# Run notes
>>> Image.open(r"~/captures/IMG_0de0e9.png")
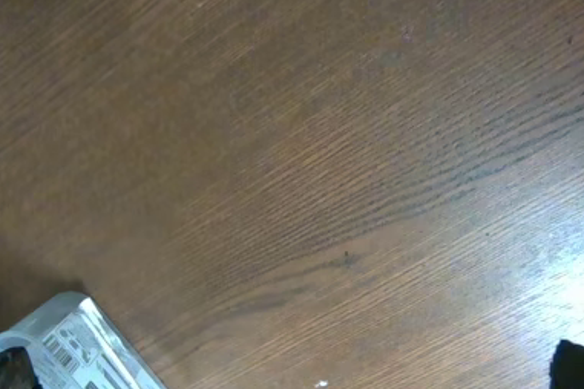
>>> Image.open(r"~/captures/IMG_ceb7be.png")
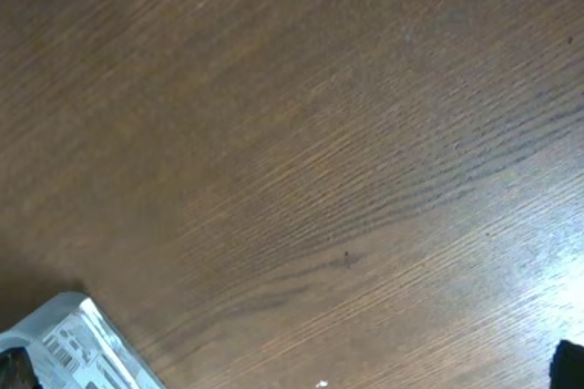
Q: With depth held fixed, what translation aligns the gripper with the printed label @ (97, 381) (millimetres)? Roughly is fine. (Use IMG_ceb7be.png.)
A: Left 96 millimeters; down 132 millimeters
